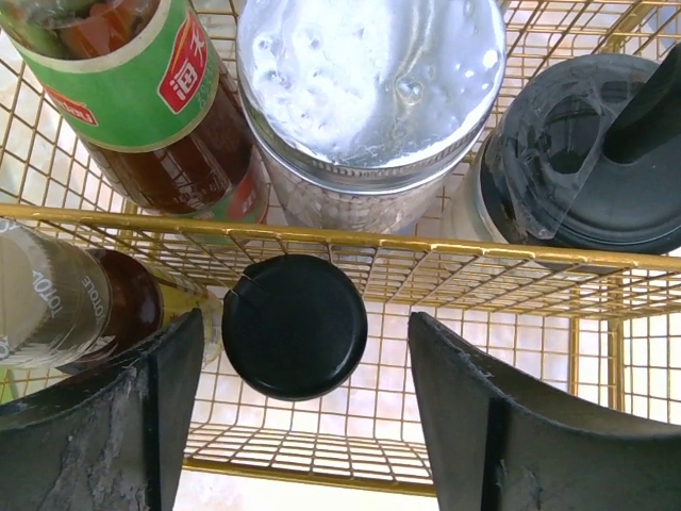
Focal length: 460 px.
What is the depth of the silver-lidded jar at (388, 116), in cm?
9.7
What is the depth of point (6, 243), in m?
0.08
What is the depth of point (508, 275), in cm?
15.4
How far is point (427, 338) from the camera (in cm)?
12.6
